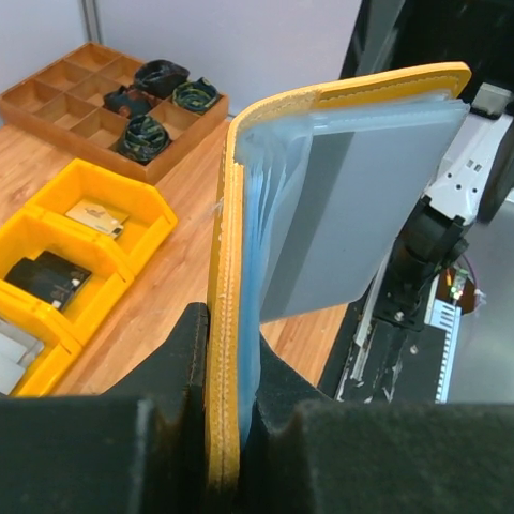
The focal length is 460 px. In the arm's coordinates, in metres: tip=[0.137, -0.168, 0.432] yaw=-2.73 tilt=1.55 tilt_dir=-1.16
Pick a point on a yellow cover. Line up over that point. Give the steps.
Yellow cover: pixel (441, 77)
Where the gripper would land: (225, 319)
Gap right in the image ≈ 0.055 m
Gap up in the image ≈ 0.037 m
Image right, in the arm's axes = (cos(yaw), sin(yaw)) = (cos(-2.73), sin(-2.73)) = (-0.916, -0.400)
Image up, in the arm's axes = (-sin(yaw), cos(yaw)) = (0.400, -0.916)
Move = gap right × image right + gap up × image up = 0.055 × (-0.916, -0.400) + 0.037 × (0.400, -0.916) = (-0.036, -0.056) m
Target = tip + move = (0.137, -0.168) + (-0.036, -0.056) = (0.101, -0.224) m
Distance to move = √((-0.036)² + (-0.056)²) = 0.067 m
Lined up before the move (within 0.02 m)? 0.067 ≥ 0.02, so no
